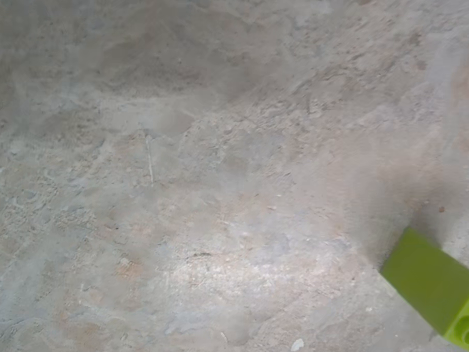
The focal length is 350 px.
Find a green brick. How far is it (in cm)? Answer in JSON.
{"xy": [465, 306], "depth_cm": 15.3}
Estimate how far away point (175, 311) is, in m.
0.186
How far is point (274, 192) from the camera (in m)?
0.181
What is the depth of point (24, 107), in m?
0.148
